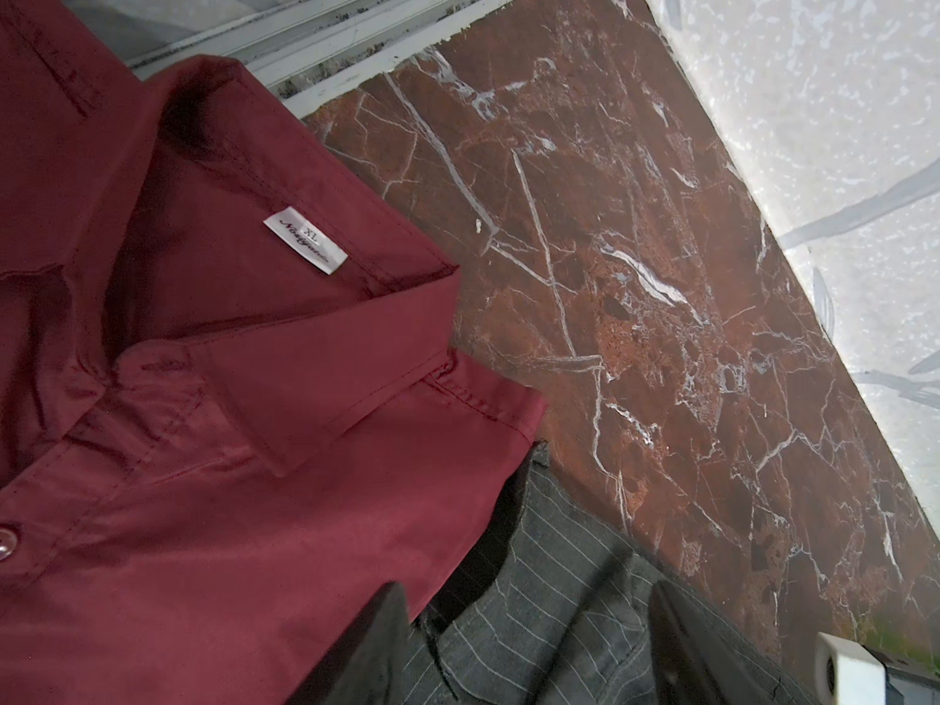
Operator: Which sideways direction, as seen in the image, moves the gripper away from the white size label located at (304,240)?
Robot: Right.
Operator: Take the maroon shirt located at (162,450) as the reference point: in the frame, is the white size label located at (304,240) up or down from it?
Robot: Up.
Operator: For the white size label located at (304,240), the stationary target, which direction must the maroon shirt located at (162,450) be moved horizontally in the image?
Robot: Right.
